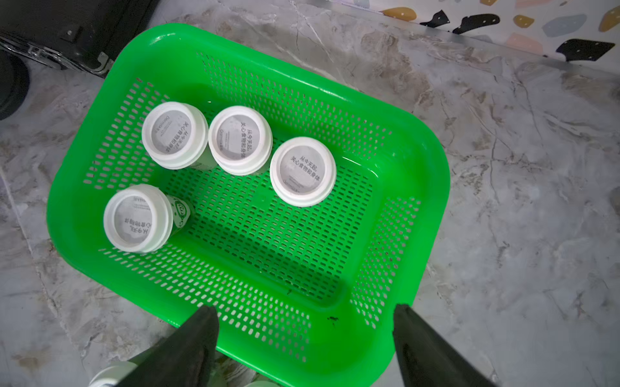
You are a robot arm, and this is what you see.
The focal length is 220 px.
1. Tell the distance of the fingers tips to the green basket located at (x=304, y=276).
Distance is 8.1in.
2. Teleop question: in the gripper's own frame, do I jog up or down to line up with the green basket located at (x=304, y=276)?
Move down.
